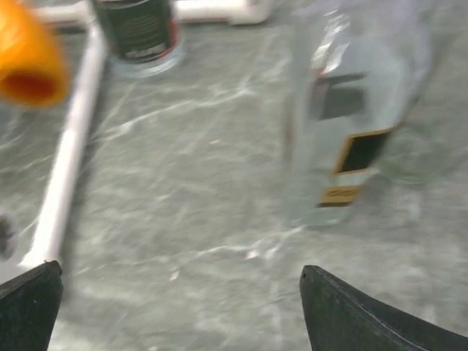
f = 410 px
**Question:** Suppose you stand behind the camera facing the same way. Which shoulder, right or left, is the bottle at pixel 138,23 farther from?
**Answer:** right

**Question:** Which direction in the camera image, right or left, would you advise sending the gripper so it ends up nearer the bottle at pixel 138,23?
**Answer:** left

